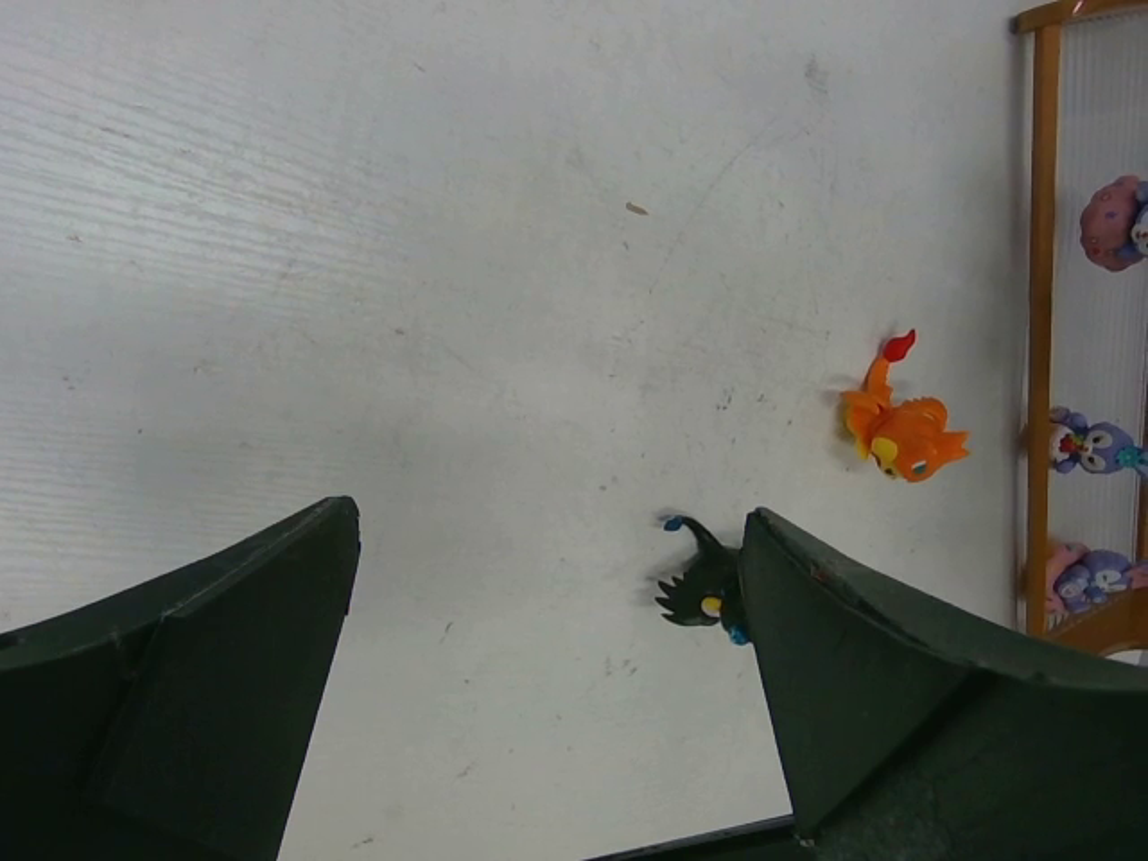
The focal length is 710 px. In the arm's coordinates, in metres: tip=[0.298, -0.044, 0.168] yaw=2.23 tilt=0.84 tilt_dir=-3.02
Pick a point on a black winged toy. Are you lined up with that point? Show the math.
Black winged toy: at (704, 596)
Spot straight below the gripper: (369, 416)
Error right in the picture ≈ 0.156 m
Error up in the picture ≈ -0.101 m
Picture right, in the arm's axes = (cos(yaw), sin(yaw)) = (cos(2.23), sin(2.23)) = (-0.612, 0.790)
Picture up, in the arm's axes = (-sin(yaw), cos(yaw)) = (-0.790, -0.612)
Move = error right * picture right + error up * picture up = 0.156 * (-0.612, 0.790) + (-0.101) * (-0.790, -0.612) = (-0.016, 0.185) m
Target = tip + move = (0.298, -0.044) + (-0.016, 0.185) = (0.282, 0.141) m
Distance to move = sqrt((-0.016)^2 + 0.185^2) = 0.186 m
Lined up (within 0.02 m)? 0.186 >= 0.02, so no
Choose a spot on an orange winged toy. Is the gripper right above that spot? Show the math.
Orange winged toy: at (906, 438)
Spot straight below the gripper: (369, 416)
Error right in the picture ≈ 0.274 m
Error up in the picture ≈ -0.027 m
Picture right, in the arm's axes = (cos(yaw), sin(yaw)) = (cos(2.23), sin(2.23)) = (-0.612, 0.790)
Picture up, in the arm's axes = (-sin(yaw), cos(yaw)) = (-0.790, -0.612)
Move = error right * picture right + error up * picture up = 0.274 * (-0.612, 0.790) + (-0.027) * (-0.790, -0.612) = (-0.146, 0.233) m
Target = tip + move = (0.298, -0.044) + (-0.146, 0.233) = (0.152, 0.189) m
Distance to move = sqrt((-0.146)^2 + 0.233^2) = 0.275 m
Lined up (within 0.02 m)? 0.275 >= 0.02, so no
